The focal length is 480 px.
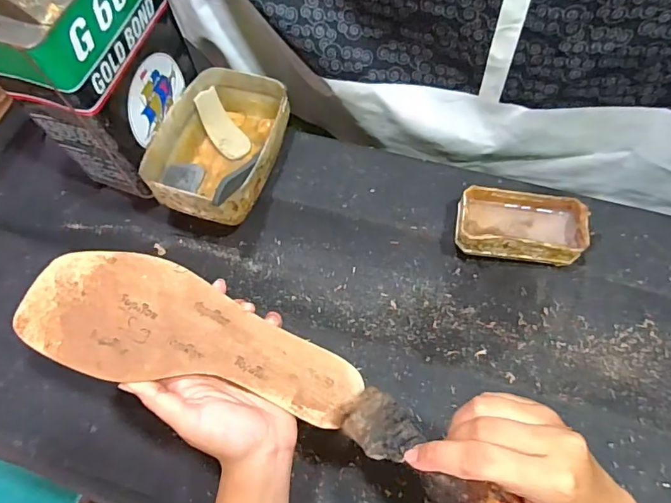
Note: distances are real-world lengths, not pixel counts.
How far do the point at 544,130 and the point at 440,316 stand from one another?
14.41 inches

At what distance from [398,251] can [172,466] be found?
322 millimetres

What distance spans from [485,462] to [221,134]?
1.604 feet

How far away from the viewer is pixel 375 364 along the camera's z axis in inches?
18.82

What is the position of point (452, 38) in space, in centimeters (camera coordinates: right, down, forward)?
(15.0, -27.4, 62.6)

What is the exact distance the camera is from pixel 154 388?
0.319 m

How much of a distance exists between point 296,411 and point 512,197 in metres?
0.327

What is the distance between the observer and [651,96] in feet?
2.111

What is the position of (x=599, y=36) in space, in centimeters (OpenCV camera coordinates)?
(30.7, -25.0, 57.1)

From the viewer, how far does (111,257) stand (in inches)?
13.16

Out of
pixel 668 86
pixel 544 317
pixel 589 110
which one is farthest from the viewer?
pixel 589 110

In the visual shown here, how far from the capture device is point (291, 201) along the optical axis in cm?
57.3

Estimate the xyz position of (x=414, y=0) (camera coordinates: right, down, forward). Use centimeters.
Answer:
(9.6, -30.7, 59.5)

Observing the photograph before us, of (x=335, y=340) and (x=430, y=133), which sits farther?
(x=430, y=133)

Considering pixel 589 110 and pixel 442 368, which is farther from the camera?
pixel 589 110

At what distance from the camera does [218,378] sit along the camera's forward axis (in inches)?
13.05

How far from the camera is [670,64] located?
0.596 metres

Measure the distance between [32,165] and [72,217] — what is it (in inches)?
3.54

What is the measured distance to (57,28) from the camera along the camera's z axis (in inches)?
15.17

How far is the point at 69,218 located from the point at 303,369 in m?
0.425

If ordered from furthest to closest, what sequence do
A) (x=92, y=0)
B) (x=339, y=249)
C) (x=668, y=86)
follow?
(x=668, y=86) > (x=339, y=249) > (x=92, y=0)

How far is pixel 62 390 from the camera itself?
48.5 centimetres

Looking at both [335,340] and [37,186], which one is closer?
[335,340]
